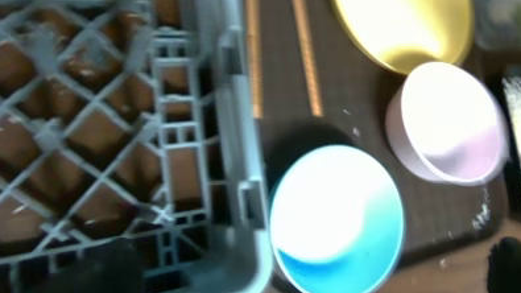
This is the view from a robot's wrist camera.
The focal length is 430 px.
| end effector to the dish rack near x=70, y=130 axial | 187 mm |
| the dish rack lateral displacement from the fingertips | 164 mm left |
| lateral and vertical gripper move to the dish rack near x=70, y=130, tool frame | 164 mm left, then 69 mm down |
